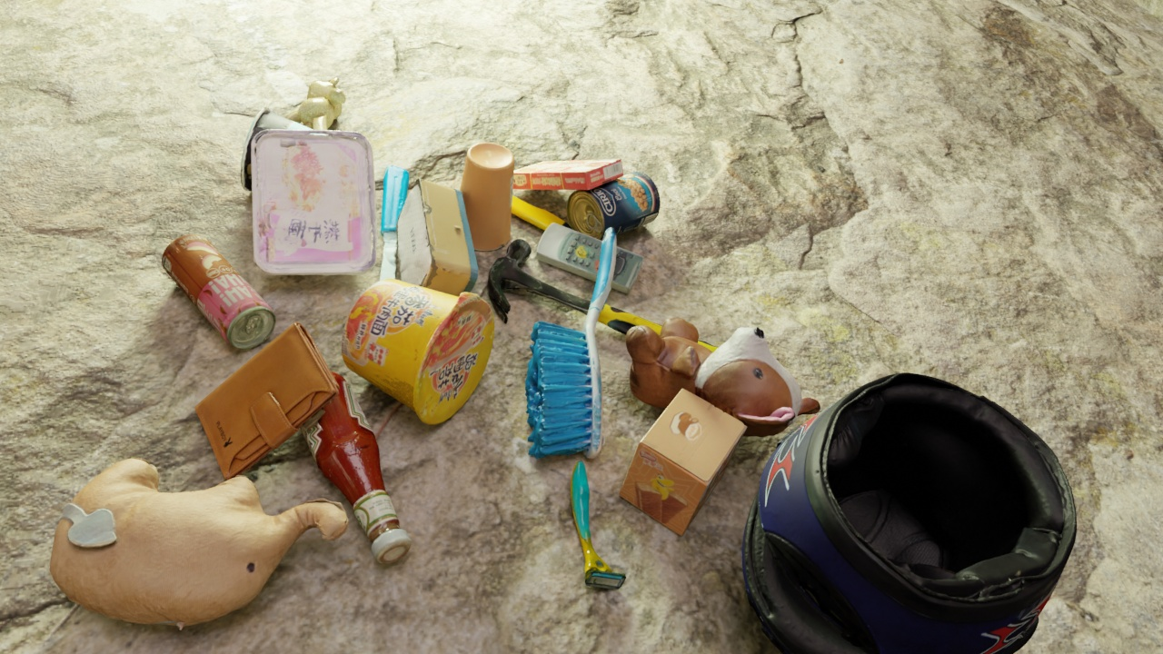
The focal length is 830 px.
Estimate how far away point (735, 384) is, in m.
0.831
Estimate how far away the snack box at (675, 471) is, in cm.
84.0
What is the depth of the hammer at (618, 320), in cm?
101.3
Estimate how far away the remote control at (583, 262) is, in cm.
108.6
